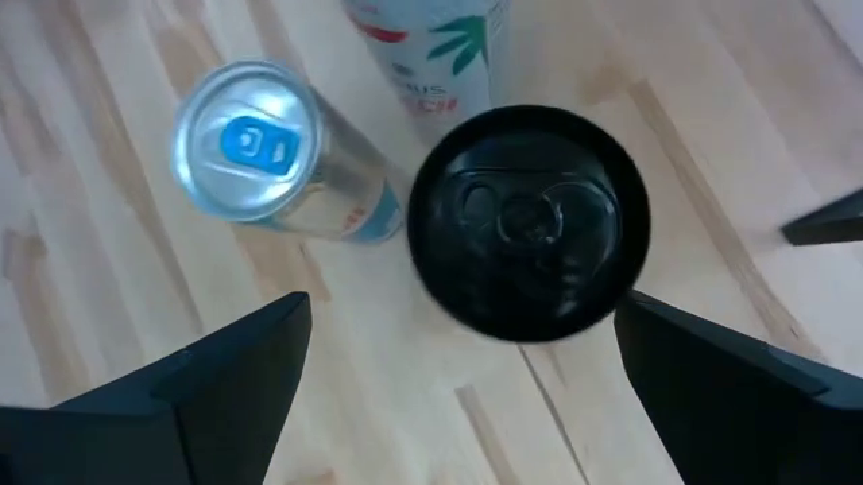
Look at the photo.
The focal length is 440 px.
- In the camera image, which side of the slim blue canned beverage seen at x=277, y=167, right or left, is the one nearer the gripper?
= right
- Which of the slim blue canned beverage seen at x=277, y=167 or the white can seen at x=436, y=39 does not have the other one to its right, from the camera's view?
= the white can
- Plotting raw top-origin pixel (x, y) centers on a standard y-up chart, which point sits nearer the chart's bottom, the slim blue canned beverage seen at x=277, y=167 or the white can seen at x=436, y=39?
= the white can
